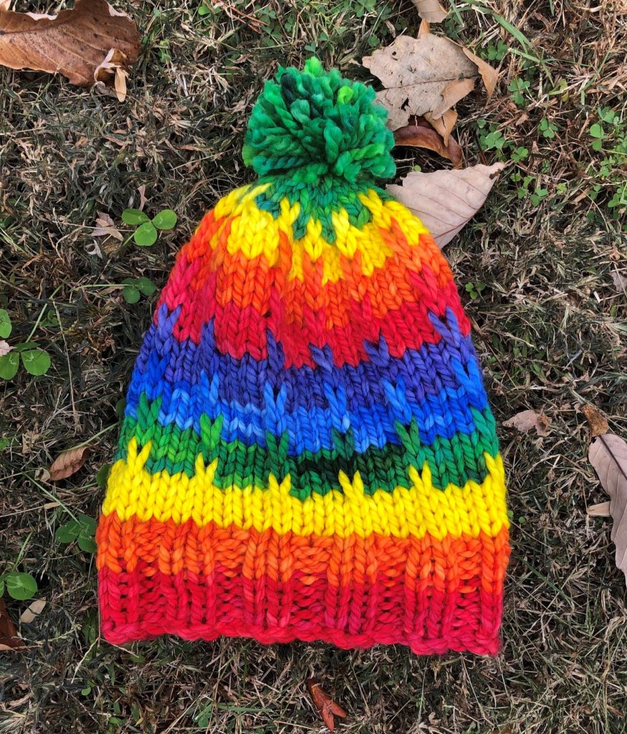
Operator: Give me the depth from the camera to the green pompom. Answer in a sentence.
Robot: The camera is separated from the green pompom by 47.7 cm.
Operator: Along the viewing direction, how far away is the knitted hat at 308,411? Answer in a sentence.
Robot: The distance from the camera to the knitted hat at 308,411 is 49.7 cm.
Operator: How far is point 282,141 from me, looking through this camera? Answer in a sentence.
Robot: By my estimate, point 282,141 is 48.4 cm from the camera.
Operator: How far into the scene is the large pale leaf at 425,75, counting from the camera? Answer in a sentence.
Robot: The large pale leaf at 425,75 sits 53.0 cm from the camera.
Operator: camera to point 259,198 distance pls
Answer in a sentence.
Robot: The camera sees point 259,198 at a depth of 49.1 cm.
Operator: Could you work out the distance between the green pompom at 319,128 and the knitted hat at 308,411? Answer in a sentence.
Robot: The distance from the green pompom at 319,128 to the knitted hat at 308,411 is 16.0 cm.
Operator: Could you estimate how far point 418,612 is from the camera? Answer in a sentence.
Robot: The range from the camera to point 418,612 is 48.9 cm.
